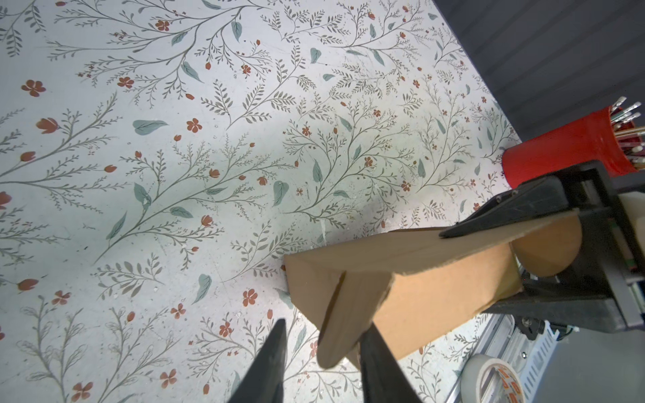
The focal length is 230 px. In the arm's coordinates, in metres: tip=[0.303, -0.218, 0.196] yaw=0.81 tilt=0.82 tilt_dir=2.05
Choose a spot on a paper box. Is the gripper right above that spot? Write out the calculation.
Paper box: at (366, 277)
Where the gripper would land: (267, 297)
Error right in the image ≈ 0.021 m
Error up in the image ≈ 0.020 m
Image right, in the arm's axes = (cos(yaw), sin(yaw)) = (cos(0.81), sin(0.81)) = (0.689, 0.724)
Image up, in the arm's axes = (-sin(yaw), cos(yaw)) = (-0.724, 0.689)
Move = error right × image right + error up × image up = 0.021 × (0.689, 0.724) + 0.020 × (-0.724, 0.689) = (0.000, 0.029) m
New position = tip + move = (0.303, -0.218) + (0.000, 0.029) = (0.303, -0.189) m
Length of the move = √(0.000² + 0.029²) = 0.029 m
Lined up (within 0.02 m)? 0.029 ≥ 0.02, so no
